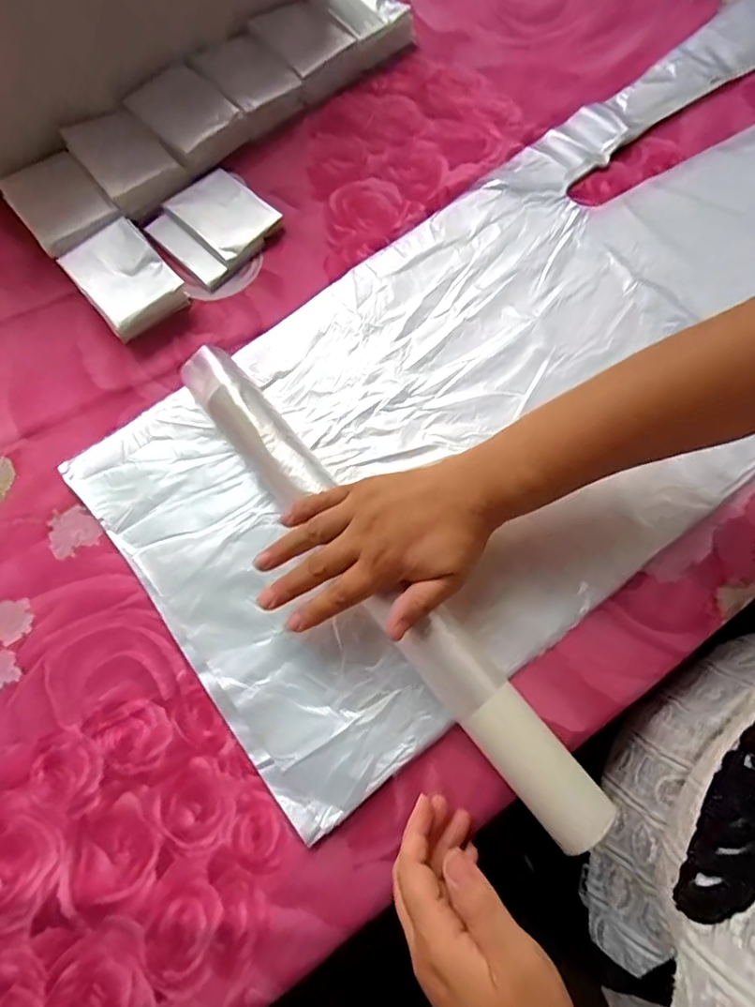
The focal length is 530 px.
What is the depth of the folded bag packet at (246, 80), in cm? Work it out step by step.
Edges: (220, 43), (284, 121)
Real size ~ 9.0 cm
Size in the image = sqrt((284 - 220)**2 + (121 - 43)**2) = 101 px
Distance from the camera = focal length * real size / size in the image = 530 * 9.0 / 101 = 47.2 cm
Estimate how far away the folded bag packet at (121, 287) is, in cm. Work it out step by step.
Edges: (91, 236), (160, 321)
Real size ~ 8.9 cm
Size in the image = sqrt((160 - 91)**2 + (321 - 236)**2) = 109 px
Distance from the camera = focal length * real size / size in the image = 530 * 8.9 / 109 = 43.3 cm
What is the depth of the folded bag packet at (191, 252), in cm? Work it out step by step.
Edges: (153, 220), (222, 284)
Real size ~ 7.8 cm
Size in the image = sqrt((222 - 153)**2 + (284 - 220)**2) = 94 px
Distance from the camera = focal length * real size / size in the image = 530 * 7.8 / 94 = 44.0 cm
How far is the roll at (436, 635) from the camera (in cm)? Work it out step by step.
Edges: (189, 359), (600, 843)
Real size ~ 41.5 cm
Size in the image = sqrt((600 - 189)**2 + (843 - 359)**2) = 635 px
Distance from the camera = focal length * real size / size in the image = 530 * 41.5 / 635 = 34.6 cm
